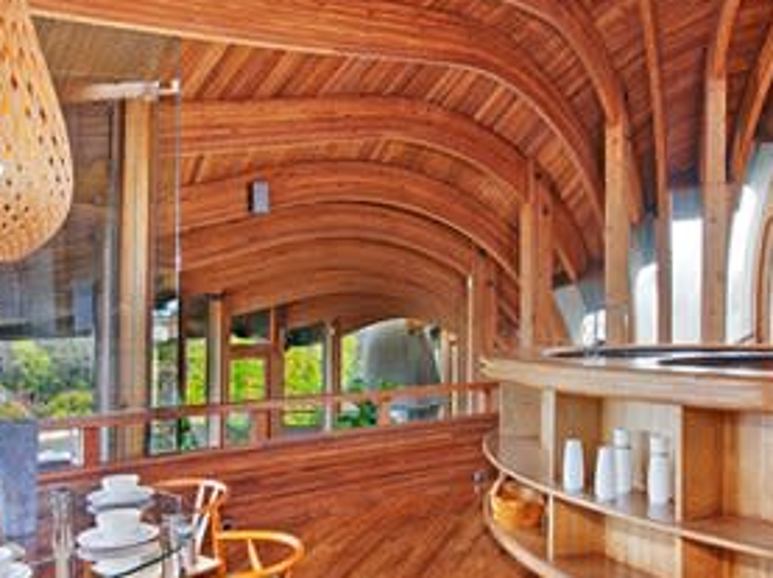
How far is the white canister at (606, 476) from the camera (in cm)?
355.7
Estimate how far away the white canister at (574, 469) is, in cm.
368.6
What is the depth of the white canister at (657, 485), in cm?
335.5
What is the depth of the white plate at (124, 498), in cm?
300.2
